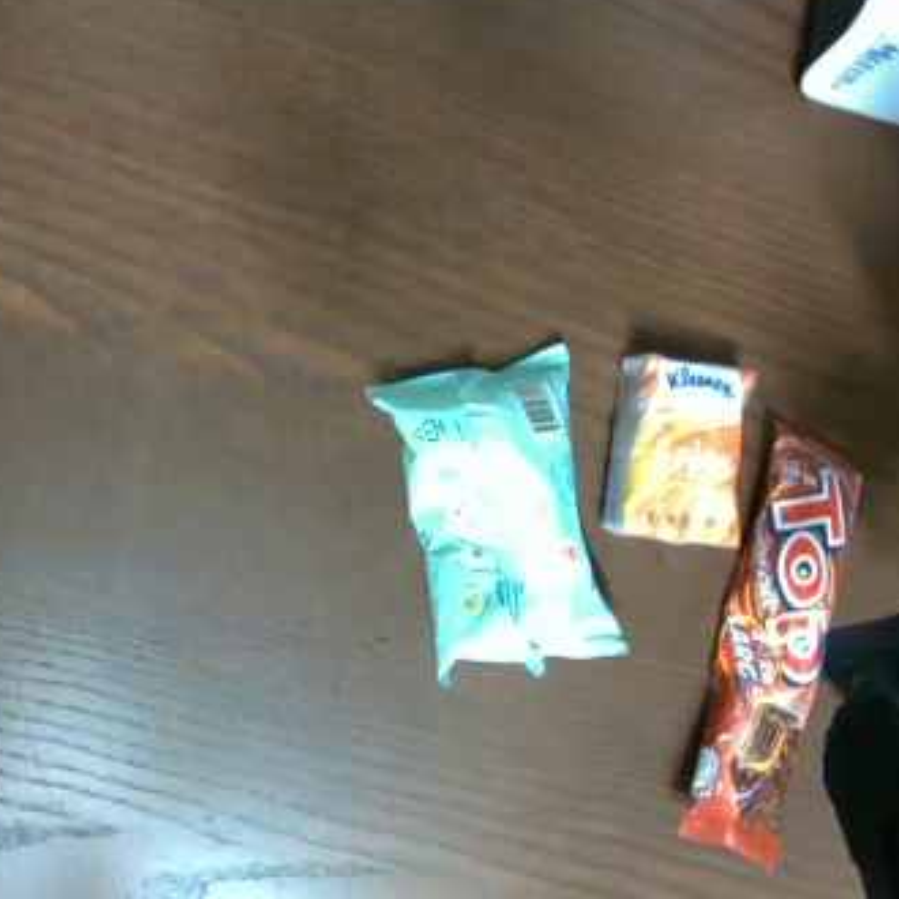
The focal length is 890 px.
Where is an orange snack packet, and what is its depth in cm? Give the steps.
Position in the image: (671, 502)
Edge pixels: (668, 540), (686, 364)
Size in the image = √((686 − 668)² + (540 − 364)²) = 177 px
Physical size ≈ 7.0 cm
Distance = focal length × physical size / size in the image = 890 × 7.0 / 177 = 35.2 cm
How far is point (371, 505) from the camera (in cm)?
36.0
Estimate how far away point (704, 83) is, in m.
0.40
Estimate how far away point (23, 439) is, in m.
0.34
